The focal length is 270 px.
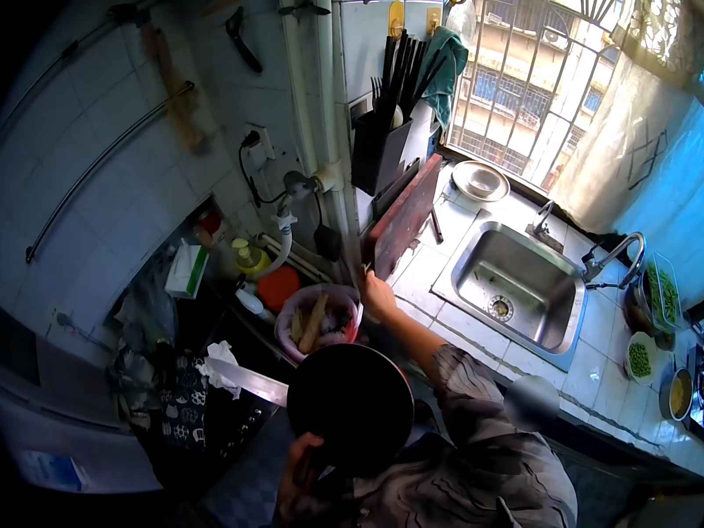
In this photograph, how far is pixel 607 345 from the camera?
22.52 inches

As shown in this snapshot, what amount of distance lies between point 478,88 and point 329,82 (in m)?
8.912

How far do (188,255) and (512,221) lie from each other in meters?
1.068

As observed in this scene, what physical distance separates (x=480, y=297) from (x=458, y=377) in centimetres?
69.3

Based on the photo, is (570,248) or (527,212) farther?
(527,212)

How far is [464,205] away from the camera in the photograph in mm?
910

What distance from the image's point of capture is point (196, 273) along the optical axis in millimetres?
641

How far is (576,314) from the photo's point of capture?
65.7 centimetres

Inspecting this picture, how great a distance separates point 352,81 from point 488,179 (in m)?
0.767

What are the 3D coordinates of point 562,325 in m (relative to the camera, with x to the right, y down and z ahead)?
(0.715, 0.210, 0.707)

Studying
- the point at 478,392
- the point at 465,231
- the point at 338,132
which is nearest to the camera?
the point at 478,392

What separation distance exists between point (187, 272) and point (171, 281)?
0.187ft

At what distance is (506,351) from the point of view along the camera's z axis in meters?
0.640

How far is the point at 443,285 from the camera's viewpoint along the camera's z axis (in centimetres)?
75.7

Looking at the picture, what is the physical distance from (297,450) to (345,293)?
0.477 metres

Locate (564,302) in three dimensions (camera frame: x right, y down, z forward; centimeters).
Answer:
(76.6, 13.8, 75.8)

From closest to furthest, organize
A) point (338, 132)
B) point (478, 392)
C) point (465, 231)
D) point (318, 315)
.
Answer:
point (478, 392)
point (338, 132)
point (318, 315)
point (465, 231)

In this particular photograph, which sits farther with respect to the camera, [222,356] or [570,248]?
[570,248]

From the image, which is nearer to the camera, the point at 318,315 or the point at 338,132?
the point at 338,132

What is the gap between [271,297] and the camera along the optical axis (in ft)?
2.490

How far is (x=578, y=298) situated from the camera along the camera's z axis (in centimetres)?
68.2

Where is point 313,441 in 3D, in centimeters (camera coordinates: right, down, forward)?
(-6.5, 26.2, 34.1)

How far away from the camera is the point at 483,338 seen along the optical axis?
2.180 feet
